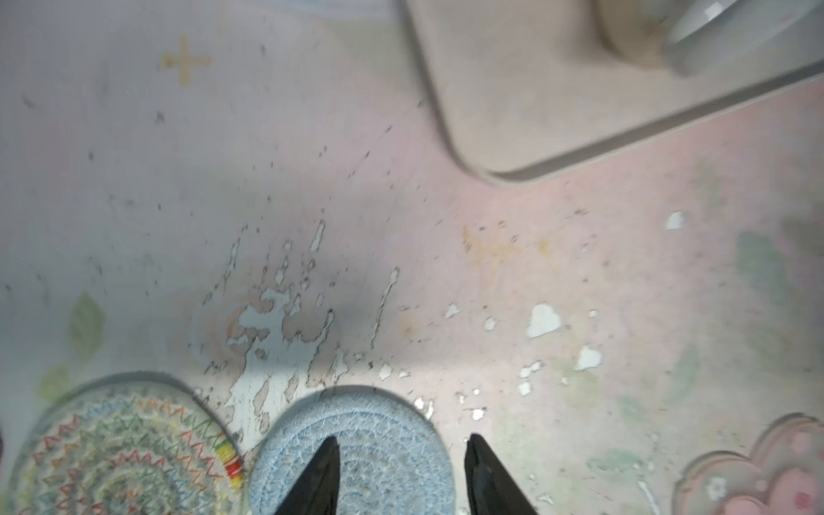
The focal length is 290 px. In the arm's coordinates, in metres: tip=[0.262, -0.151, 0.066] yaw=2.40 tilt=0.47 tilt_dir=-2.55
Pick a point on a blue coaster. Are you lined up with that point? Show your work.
Blue coaster: at (383, 428)
Going straight down, the gripper lands at: (385, 377)
Error right in the image ≈ -0.002 m
Error up in the image ≈ -0.025 m
Image right, in the arm's axes = (cos(yaw), sin(yaw)) = (cos(2.40), sin(2.40)) = (-0.737, 0.675)
Image up, in the arm's axes = (-sin(yaw), cos(yaw)) = (-0.675, -0.737)
Move = error right × image right + error up × image up = -0.002 × (-0.737, 0.675) + (-0.025) × (-0.675, -0.737) = (0.018, 0.017) m
Goal = tip + move = (0.262, -0.151) + (0.018, 0.017) = (0.280, -0.134) m
Length of the move = √(0.018² + 0.017²) = 0.025 m
Lined up (within 0.02 m)? 0.025 ≥ 0.02, so no
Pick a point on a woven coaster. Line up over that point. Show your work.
Woven coaster: at (120, 445)
Going straight down, the gripper lands at: (385, 377)
Error right in the image ≈ -0.130 m
Error up in the image ≈ -0.024 m
Image right, in the arm's axes = (cos(yaw), sin(yaw)) = (cos(2.40), sin(2.40)) = (-0.737, 0.675)
Image up, in the arm's axes = (-sin(yaw), cos(yaw)) = (-0.675, -0.737)
Move = error right × image right + error up × image up = -0.130 × (-0.737, 0.675) + (-0.024) × (-0.675, -0.737) = (0.112, -0.070) m
Goal = tip + move = (0.262, -0.151) + (0.112, -0.070) = (0.374, -0.221) m
Length of the move = √(0.112² + (-0.070)²) = 0.132 m
Lined up before the move (within 0.02 m)? 0.132 ≥ 0.02, so no
